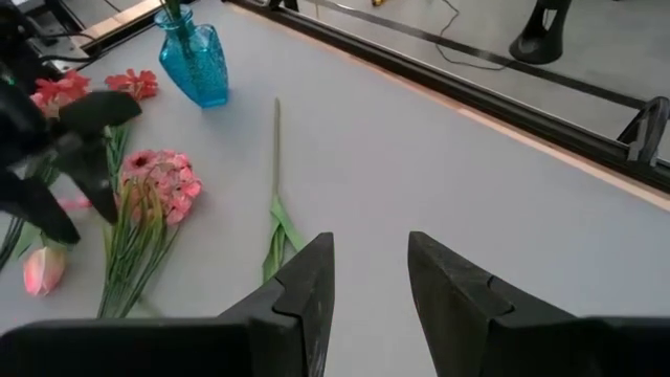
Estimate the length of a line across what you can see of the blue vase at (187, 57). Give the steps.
Actual span ≈ 8.3 cm
Opposite edges: (161, 63), (222, 50)
Span in the image = √((222 − 161)² + (63 − 50)²) = 62 px
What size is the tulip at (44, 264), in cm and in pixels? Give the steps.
Actual span ≈ 4.8 cm
Opposite edges: (44, 247), (44, 294)
Span in the image = 294 − 247 = 47 px
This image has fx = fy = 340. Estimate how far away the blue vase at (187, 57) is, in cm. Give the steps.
Depth = focal length × actual span / span in the image = 340 × 8.3 / 62 = 45.5 cm
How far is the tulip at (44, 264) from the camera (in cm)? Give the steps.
Depth = focal length × actual span / span in the image = 340 × 4.8 / 47 = 34.7 cm
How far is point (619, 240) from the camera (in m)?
0.314
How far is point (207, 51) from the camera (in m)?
0.445
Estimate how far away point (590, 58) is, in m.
1.802
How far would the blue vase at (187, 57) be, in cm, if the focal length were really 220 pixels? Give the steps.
Depth = focal length × actual span / span in the image = 220 × 8.3 / 62 = 29.5 cm
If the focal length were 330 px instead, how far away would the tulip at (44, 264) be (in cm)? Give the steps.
Depth = focal length × actual span / span in the image = 330 × 4.8 / 47 = 33.7 cm
